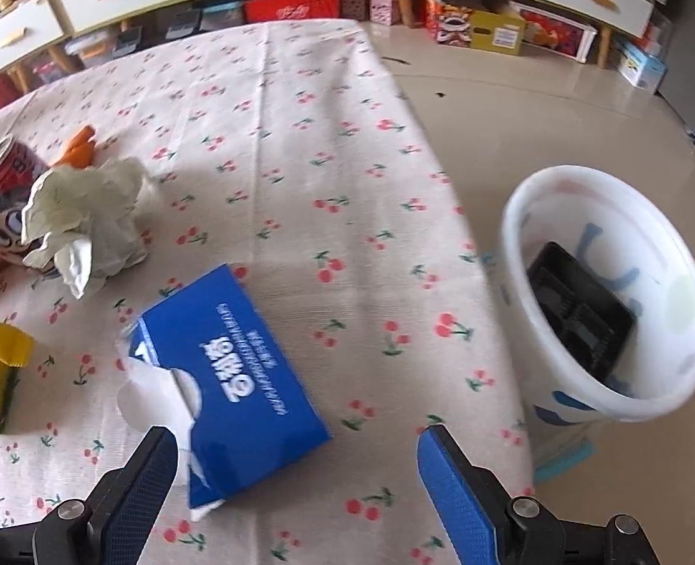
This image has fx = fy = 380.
The camera sees the blue tissue pack at (x=234, y=373) at a depth of 136mm.
Of the pair pixel (x=431, y=322) and the black tray at (x=580, y=310), the one farther out is the black tray at (x=580, y=310).
Looking through the camera, pixel (x=245, y=538) is about 122mm away.
